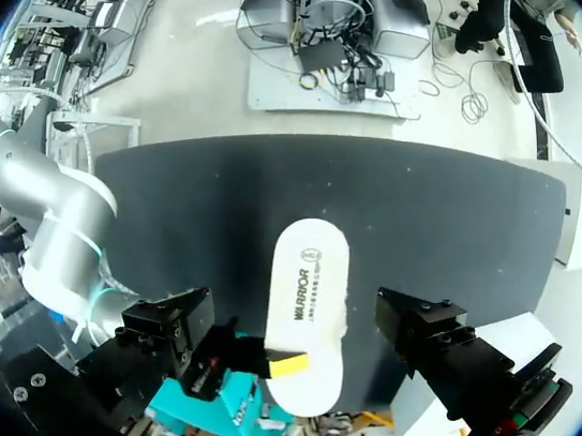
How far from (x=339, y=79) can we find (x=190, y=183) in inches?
32.49

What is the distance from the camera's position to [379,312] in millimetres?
97

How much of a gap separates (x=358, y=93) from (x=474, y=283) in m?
0.806

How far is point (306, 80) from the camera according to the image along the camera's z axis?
2.863ft

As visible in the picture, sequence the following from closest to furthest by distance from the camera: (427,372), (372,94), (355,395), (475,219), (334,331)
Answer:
(427,372), (334,331), (475,219), (355,395), (372,94)

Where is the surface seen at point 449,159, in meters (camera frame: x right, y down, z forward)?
(0.250, -0.092, 0.285)

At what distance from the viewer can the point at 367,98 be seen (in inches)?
32.43

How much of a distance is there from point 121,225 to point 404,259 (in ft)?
1.915

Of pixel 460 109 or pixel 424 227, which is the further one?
pixel 460 109

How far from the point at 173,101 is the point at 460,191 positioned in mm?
1381

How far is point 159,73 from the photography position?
3.360 feet

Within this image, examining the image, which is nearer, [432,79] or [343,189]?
[343,189]

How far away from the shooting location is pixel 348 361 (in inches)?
15.82

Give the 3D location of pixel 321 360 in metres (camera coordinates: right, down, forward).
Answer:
(0.030, 0.143, 0.194)

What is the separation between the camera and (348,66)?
810mm

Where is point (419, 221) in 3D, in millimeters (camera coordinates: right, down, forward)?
(202, 6, 315)

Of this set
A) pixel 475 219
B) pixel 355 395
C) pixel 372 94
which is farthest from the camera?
pixel 372 94

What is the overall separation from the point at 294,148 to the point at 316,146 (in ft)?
0.109

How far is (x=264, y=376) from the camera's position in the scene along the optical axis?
182 millimetres

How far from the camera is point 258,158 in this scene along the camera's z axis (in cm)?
33.3

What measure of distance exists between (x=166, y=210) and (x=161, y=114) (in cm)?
107.0

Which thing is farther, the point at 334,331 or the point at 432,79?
the point at 432,79

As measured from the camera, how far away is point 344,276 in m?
0.188
